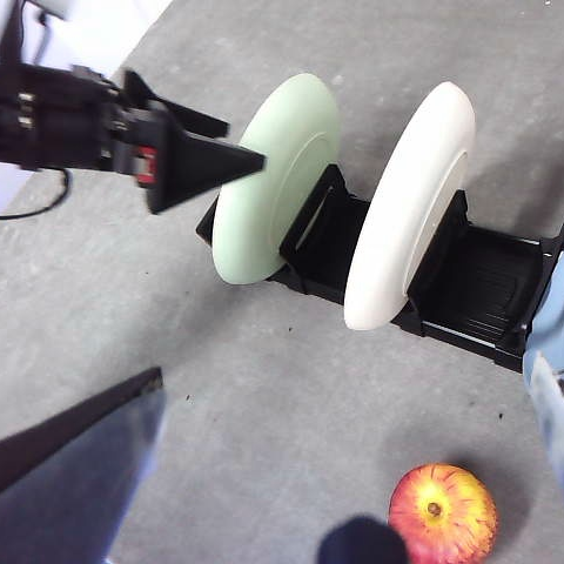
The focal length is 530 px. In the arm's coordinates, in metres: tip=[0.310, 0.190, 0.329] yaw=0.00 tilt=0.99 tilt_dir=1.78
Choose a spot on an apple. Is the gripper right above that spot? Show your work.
Apple: at (444, 514)
Spot straight below the gripper: (470, 536)
Gap right in the image ≈ -0.015 m
Gap up in the image ≈ 0.014 m
Image right, in the arm's axes = (cos(yaw), sin(yaw)) = (cos(0.00), sin(0.00)) = (1.000, 0.000)
Image up, in the arm's axes = (-sin(yaw), cos(yaw)) = (0.000, 1.000)
Move = gap right × image right + gap up × image up = -0.015 × (1.000, 0.000) + 0.014 × (0.000, 1.000) = (-0.015, 0.014) m
New position = tip + move = (0.310, 0.190) + (-0.015, 0.014) = (0.295, 0.204) m
Length of the move = √((-0.015)² + 0.014²) = 0.021 m
Lined up (within 0.02 m)? 0.021 ≥ 0.02, so no
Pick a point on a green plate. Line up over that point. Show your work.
Green plate: at (280, 176)
Spot straight below the gripper: (470, 536)
Gap right in the image ≈ -0.108 m
Gap up in the image ≈ 0.248 m
Image right, in the arm's axes = (cos(yaw), sin(yaw)) = (cos(0.00), sin(0.00)) = (1.000, 0.000)
Image up, in the arm's axes = (-sin(yaw), cos(yaw)) = (0.000, 1.000)
Move = gap right × image right + gap up × image up = -0.108 × (1.000, 0.000) + 0.248 × (0.000, 1.000) = (-0.108, 0.248) m
New position = tip + move = (0.310, 0.190) + (-0.108, 0.248) = (0.202, 0.438) m
Length of the move = √((-0.108)² + 0.248²) = 0.270 m
Lined up before the move (within 0.02 m)? 0.270 ≥ 0.02, so no
